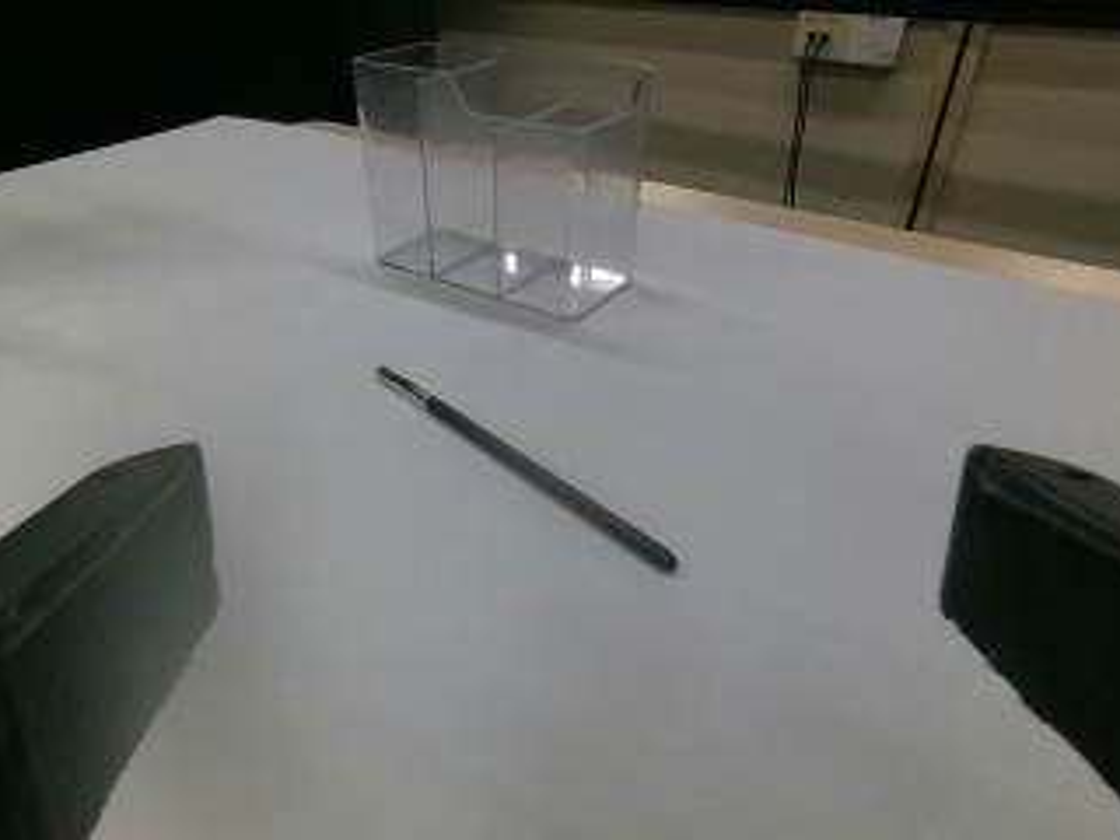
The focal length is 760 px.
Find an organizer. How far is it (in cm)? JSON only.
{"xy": [502, 131], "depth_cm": 31.4}
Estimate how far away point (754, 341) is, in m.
0.327
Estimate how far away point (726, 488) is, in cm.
24.7
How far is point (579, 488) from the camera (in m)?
0.249
